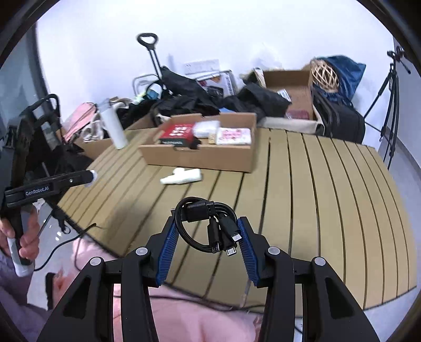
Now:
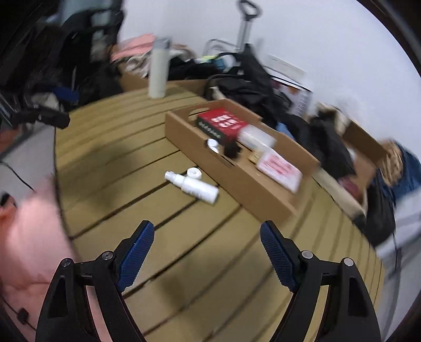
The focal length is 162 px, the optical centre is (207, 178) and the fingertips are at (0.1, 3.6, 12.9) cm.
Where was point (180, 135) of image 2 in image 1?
[156, 155]
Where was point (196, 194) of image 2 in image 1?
[188, 180]
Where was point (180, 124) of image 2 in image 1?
[152, 147]
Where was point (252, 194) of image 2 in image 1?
[223, 159]
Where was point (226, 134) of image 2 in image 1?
[185, 138]
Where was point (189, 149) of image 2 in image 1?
[167, 160]
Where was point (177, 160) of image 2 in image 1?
[164, 172]
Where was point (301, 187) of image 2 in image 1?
[252, 136]
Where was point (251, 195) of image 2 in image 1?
[223, 160]
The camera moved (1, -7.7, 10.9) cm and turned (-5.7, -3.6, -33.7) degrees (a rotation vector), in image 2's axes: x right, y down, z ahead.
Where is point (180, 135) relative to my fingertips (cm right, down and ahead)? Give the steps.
In image 1: (156, 155)
Lens distortion: too large to triangulate
Estimated depth ~ 31.0 cm
Right of the camera ~ -5.3 cm
Down from the camera ~ -8.5 cm
Offset = (right, down, depth) - fingertips = (-5.3, -8.5, 31.0) - (0.1, 3.6, 12.9) = (-5.4, -12.1, 18.1) cm
Would closing now pinch that exact spot? no
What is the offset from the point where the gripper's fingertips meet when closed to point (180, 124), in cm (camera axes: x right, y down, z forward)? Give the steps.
In image 1: (152, 147)
Lens distortion: too large to triangulate
Estimated depth ~ 29.2 cm
Right of the camera ~ -5.1 cm
Down from the camera ~ -10.2 cm
Offset = (right, down, depth) - fingertips = (-5.1, -10.2, 29.2) - (0.1, 3.6, 12.9) = (-5.2, -13.8, 16.3) cm
Would closing now pinch that exact spot? no
